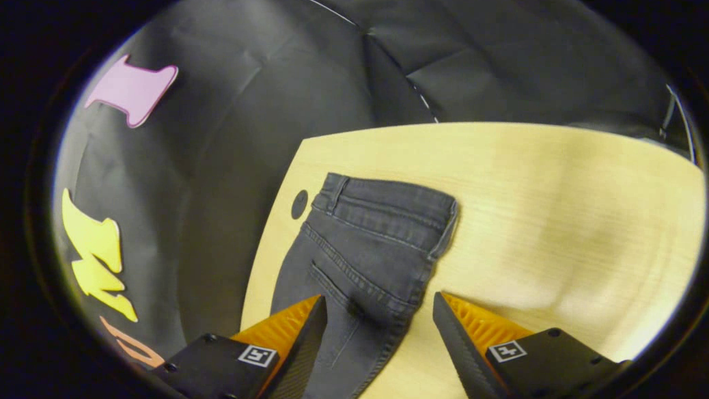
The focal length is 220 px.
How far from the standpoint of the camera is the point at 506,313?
10.1 cm

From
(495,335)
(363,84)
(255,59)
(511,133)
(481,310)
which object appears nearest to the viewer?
(495,335)

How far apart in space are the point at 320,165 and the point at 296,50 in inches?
14.51

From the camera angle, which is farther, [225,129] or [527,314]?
[225,129]

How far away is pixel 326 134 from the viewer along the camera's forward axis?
1.798 feet

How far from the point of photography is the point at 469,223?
15.1cm

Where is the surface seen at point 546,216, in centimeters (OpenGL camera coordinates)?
(12.7, -1.1, -10.6)

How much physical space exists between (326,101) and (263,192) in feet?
0.983

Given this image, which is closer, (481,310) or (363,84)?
(481,310)

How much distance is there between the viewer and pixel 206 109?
0.369 metres

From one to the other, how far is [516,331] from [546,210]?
9.2 centimetres

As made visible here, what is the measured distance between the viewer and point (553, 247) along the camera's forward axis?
0.311ft

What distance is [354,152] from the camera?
0.318 metres

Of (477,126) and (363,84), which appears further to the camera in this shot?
(363,84)

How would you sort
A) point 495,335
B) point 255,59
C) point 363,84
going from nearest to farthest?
point 495,335 → point 255,59 → point 363,84

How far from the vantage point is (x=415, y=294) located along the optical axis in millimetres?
152

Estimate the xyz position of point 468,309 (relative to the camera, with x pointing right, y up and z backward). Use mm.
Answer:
(67, -75, -106)

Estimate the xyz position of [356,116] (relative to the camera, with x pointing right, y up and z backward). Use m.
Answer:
(0.002, 0.254, -0.563)

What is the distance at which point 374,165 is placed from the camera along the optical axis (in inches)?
10.56

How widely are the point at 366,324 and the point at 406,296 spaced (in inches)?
2.05

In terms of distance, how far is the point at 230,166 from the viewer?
17.65 inches

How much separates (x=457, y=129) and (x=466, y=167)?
0.052 meters

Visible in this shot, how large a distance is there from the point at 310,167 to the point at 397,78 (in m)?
0.460
